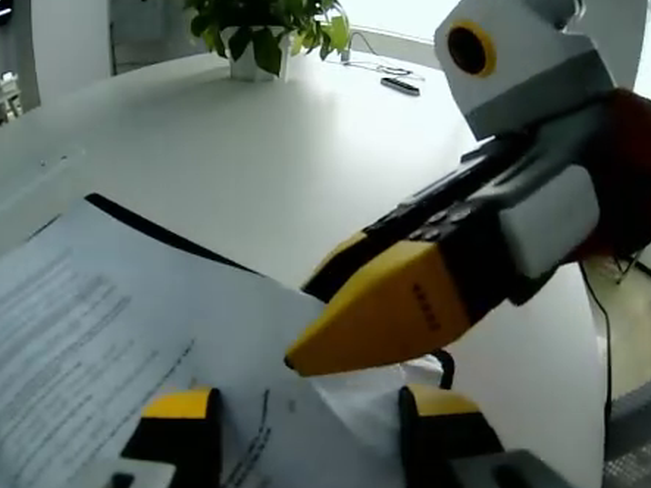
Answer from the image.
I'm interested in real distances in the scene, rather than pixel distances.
From point (362,375) to point (400,384) it is 1.8 cm.
The vector from the potted plant at pixel (262,6) to point (540,378) has a length of 66.7 cm.
The z-distance from the camera to point (91,387) is 10.2 cm.
Of the two, the potted plant at pixel (262,6) and point (400,384), the one nearest the camera is point (400,384).
Along the camera's viewing axis, point (362,375) is 12.8 cm out.
The camera sees point (373,252) at a depth of 14.4 cm.
